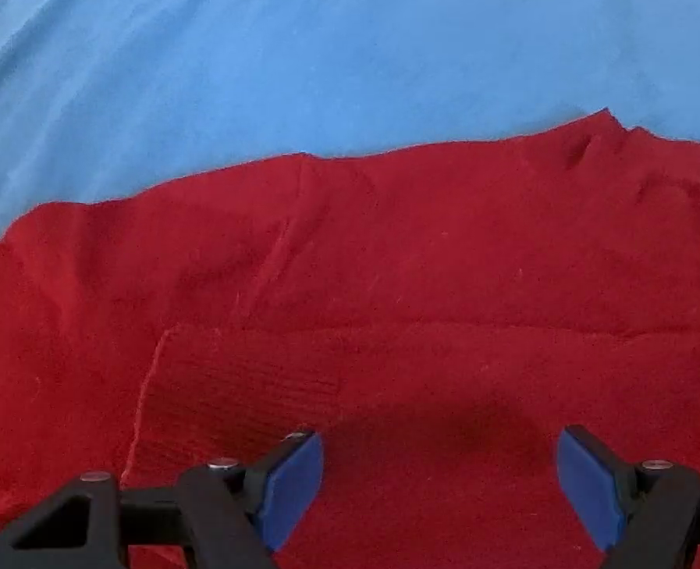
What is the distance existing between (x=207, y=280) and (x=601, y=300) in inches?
5.08

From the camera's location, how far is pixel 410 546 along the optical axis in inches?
5.48

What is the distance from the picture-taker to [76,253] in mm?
206

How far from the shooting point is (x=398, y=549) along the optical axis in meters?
0.14

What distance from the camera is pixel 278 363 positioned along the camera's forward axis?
0.539ft

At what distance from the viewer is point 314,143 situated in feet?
0.77

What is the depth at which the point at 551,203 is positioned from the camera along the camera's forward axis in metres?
0.20

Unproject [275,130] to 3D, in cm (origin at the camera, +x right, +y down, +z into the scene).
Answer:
(-3.3, -6.5, 24.1)

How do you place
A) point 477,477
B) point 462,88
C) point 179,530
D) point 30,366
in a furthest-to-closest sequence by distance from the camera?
point 462,88 → point 30,366 → point 477,477 → point 179,530

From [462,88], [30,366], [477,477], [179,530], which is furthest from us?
[462,88]

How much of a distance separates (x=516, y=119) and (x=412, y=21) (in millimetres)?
95

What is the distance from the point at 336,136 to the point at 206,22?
0.14 metres

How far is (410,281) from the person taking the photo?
0.595 feet

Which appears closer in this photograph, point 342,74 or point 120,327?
point 120,327

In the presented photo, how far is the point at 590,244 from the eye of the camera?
18.5cm

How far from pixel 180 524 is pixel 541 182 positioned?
0.17m

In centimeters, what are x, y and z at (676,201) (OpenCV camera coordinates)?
(12.3, -3.3, 19.4)

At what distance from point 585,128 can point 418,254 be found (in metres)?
0.10

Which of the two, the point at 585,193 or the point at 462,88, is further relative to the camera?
the point at 462,88

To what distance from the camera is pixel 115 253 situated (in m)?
0.20

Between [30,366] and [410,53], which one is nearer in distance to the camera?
[30,366]

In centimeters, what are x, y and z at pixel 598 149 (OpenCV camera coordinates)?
(9.9, -5.6, 21.5)

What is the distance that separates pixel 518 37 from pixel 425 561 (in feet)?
0.83
